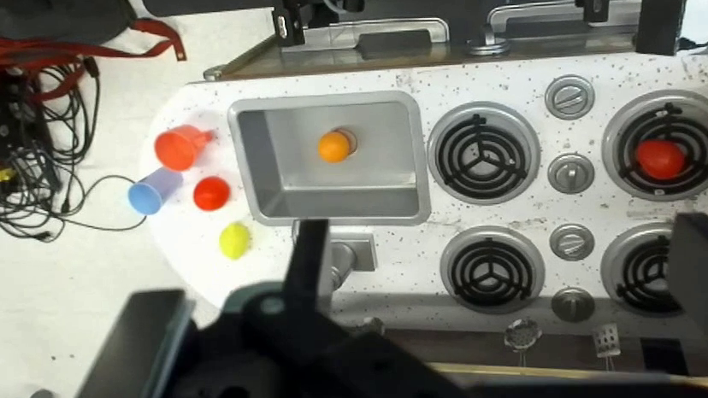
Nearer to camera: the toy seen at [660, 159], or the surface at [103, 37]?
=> The toy seen at [660, 159]
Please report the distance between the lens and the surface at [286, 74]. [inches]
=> 32.1 inches
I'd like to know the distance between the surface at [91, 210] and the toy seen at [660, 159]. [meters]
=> 1.609 meters
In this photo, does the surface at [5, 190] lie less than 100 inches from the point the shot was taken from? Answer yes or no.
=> Yes
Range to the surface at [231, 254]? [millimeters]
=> 941 millimeters
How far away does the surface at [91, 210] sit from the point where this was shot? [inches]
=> 73.0 inches
